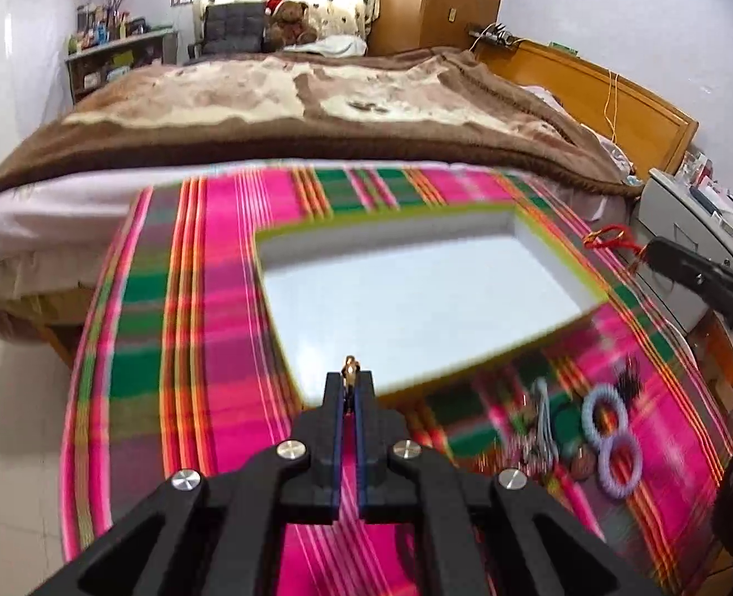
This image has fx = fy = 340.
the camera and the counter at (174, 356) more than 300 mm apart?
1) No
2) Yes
1)
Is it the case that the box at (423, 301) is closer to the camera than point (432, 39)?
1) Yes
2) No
1)
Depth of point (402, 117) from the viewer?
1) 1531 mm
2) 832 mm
2)
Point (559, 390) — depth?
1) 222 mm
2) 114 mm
1)
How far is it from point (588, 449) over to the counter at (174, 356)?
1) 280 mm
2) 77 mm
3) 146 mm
1)
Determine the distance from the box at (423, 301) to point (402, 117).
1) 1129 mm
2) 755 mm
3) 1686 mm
2)
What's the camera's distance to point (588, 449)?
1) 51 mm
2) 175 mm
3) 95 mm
2)
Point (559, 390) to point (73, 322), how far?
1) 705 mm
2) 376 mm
1)
